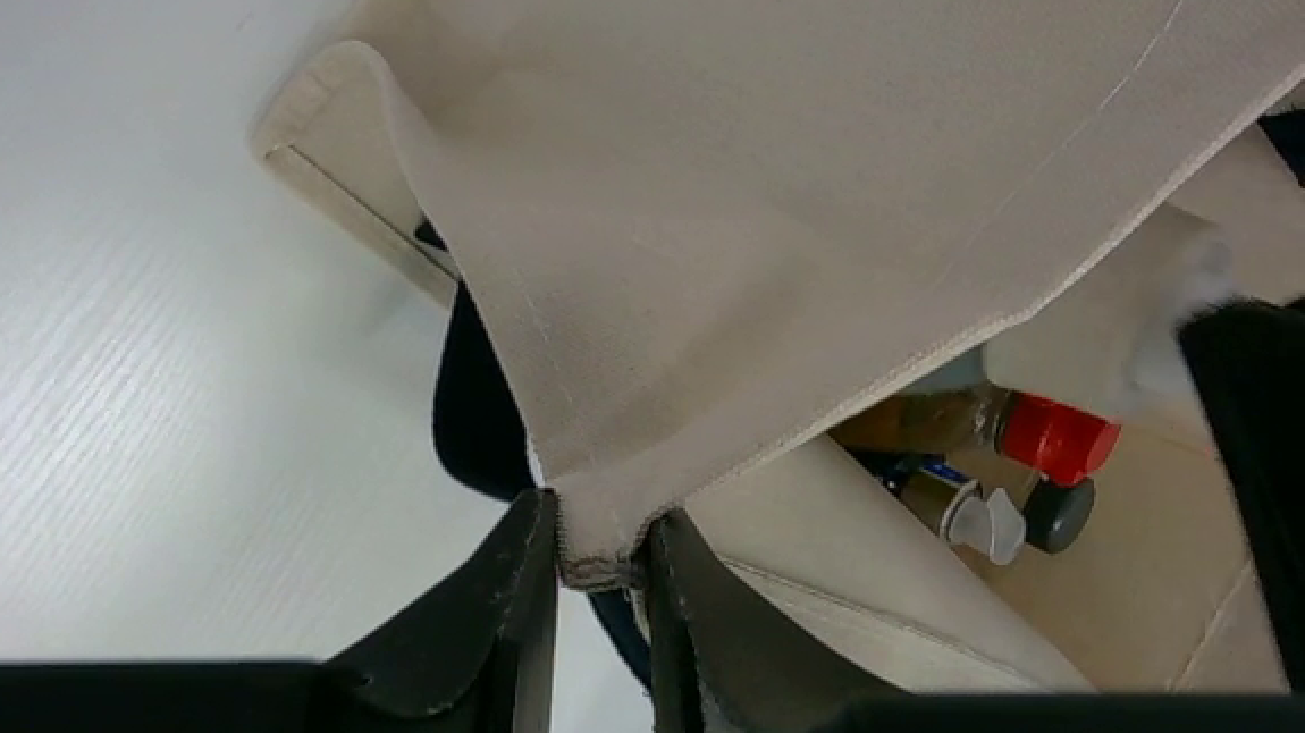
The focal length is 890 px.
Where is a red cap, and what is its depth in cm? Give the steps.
Location: (1049, 436)
Endpoints: (1007, 423), (1104, 461)
Span in pixels = √((1104 − 1007)² + (461 − 423)²) = 104 px
Actual span ≈ 3.0 cm
Depth = focal length × actual span / span in pixels = 890 × 3.0 / 104 = 25.7 cm
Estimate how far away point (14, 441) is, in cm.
26.3
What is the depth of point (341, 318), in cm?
31.6
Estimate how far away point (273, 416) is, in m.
0.31
